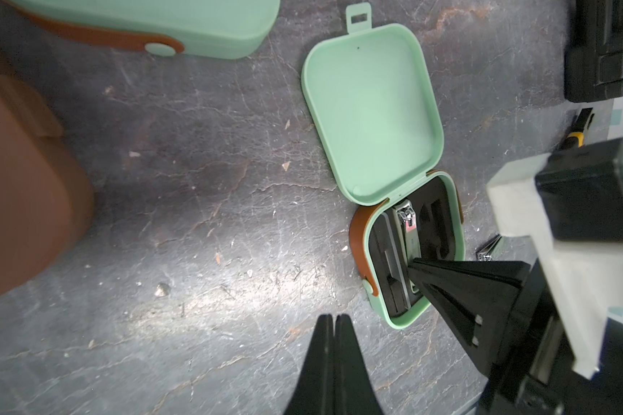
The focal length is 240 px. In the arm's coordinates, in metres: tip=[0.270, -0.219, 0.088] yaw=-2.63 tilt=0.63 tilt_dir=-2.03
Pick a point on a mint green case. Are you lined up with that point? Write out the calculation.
Mint green case: pixel (366, 79)
Going straight down, the gripper lands at: (272, 261)
Offset right in the image ~ 0.075 m
Offset up in the image ~ 0.117 m
Image right, in the arm's axes = (cos(yaw), sin(yaw)) = (cos(-2.63), sin(-2.63)) = (-0.872, -0.490)
Image up, in the arm's axes = (-sin(yaw), cos(yaw)) = (0.490, -0.872)
Move = offset right * image right + offset up * image up = 0.075 * (-0.872, -0.490) + 0.117 * (0.490, -0.872) = (-0.008, -0.139) m
Goal = tip + move = (0.270, -0.219) + (-0.008, -0.139) = (0.262, -0.358) m
Distance to move = sqrt((-0.008)**2 + (-0.139)**2) = 0.139 m
Lined up (within 0.02 m)? 0.139 >= 0.02, so no
